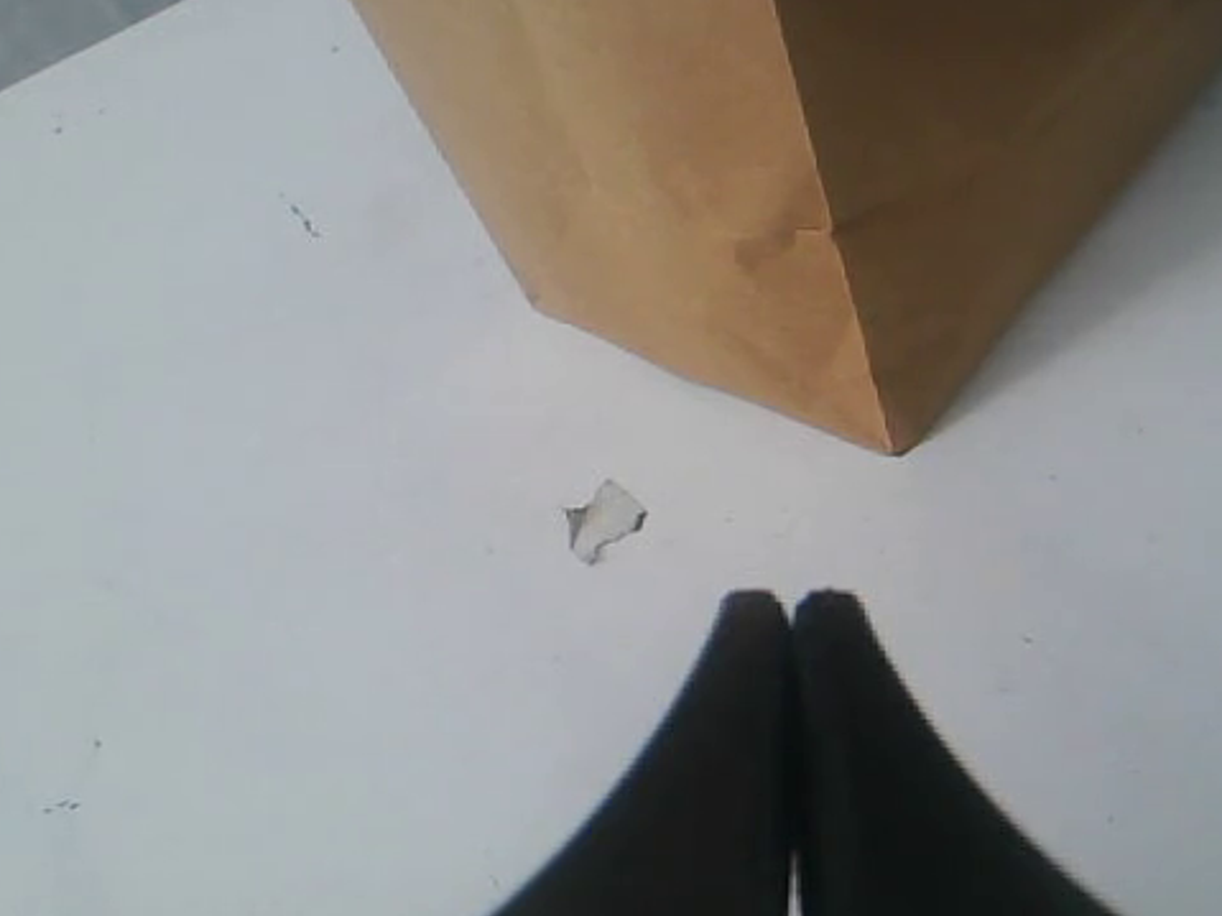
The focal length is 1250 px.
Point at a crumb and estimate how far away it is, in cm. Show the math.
Location: (603, 524)
Edge pixels: (569, 544), (634, 495)
Size in pixels = √((634 - 569)² + (544 - 495)²) = 81 px
True size ≈ 2.1 cm
Distance = focal length · true size / size in pixels = 1250 · 2.1 / 81 = 32.4 cm
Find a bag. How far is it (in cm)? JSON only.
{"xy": [802, 49], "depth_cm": 22.4}
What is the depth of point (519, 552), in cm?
32.1
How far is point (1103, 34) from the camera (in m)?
0.306
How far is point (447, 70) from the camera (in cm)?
30.3
